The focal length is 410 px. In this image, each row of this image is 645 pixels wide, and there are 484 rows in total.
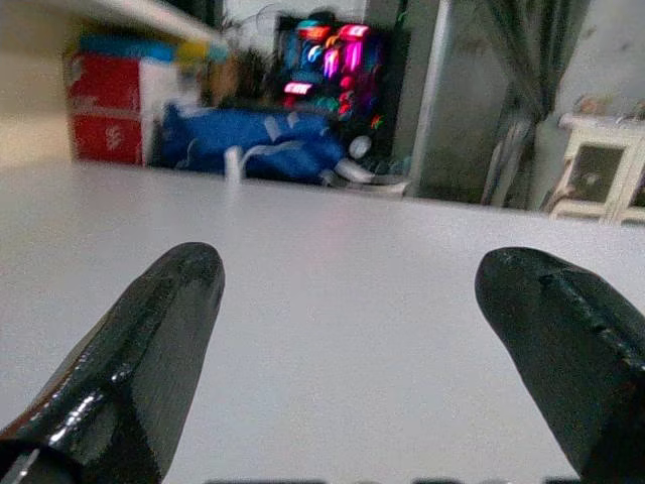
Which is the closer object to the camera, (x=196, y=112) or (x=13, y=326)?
(x=13, y=326)

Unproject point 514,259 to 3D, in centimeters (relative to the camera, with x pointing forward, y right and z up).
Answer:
(9.0, 4.2, -0.5)

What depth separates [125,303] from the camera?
70mm

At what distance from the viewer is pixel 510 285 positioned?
9.1cm

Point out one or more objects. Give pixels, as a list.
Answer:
- lit screen [333, 61]

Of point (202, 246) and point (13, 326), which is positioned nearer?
point (202, 246)

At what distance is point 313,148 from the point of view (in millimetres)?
847

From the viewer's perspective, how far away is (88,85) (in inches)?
31.38

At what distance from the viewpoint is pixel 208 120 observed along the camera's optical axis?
0.792 metres

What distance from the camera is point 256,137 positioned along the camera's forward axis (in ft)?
2.614

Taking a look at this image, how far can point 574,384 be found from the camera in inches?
2.79

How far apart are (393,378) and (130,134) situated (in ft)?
2.523

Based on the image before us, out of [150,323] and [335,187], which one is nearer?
[150,323]

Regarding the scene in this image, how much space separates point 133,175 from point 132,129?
0.147m

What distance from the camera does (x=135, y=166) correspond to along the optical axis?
835mm

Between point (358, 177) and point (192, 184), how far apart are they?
343mm

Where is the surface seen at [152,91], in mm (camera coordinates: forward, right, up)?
(839, -366, 311)
